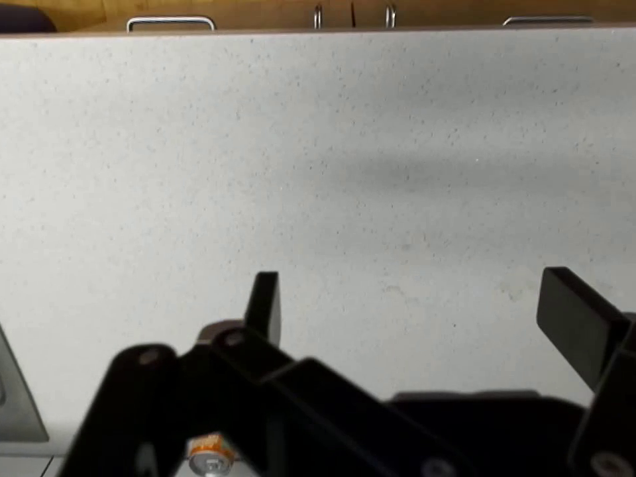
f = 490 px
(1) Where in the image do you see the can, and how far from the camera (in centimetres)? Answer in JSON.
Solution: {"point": [210, 457], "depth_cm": 58.8}
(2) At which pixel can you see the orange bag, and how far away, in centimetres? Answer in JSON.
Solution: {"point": null, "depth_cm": null}
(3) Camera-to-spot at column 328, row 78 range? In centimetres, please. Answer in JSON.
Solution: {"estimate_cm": 46.5}
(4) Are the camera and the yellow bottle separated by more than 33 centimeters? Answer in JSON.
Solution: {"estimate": null}
